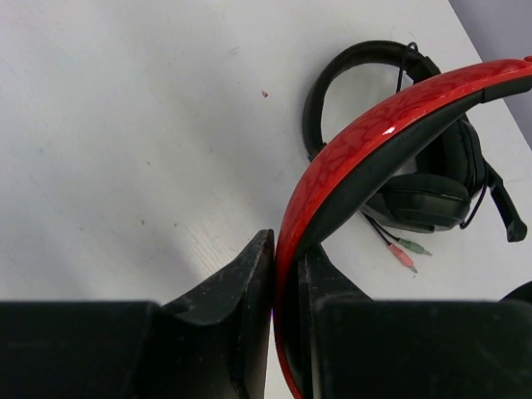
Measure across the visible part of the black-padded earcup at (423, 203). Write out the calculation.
True size: about 4.6 cm
Endpoints: (420, 225), (428, 174)
Apparent size = sqrt((428 - 420)^2 + (225 - 174)^2) = 52 px
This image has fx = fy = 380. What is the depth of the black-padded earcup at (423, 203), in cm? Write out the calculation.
Depth = focal length * true size / apparent size = 380 * 4.6 / 52 = 33.6 cm
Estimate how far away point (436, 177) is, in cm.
33.1
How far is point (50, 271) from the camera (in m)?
0.273
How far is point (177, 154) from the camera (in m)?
0.317
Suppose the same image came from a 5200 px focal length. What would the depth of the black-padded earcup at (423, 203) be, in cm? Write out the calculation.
Depth = focal length * true size / apparent size = 5200 * 4.6 / 52 = 460.0 cm
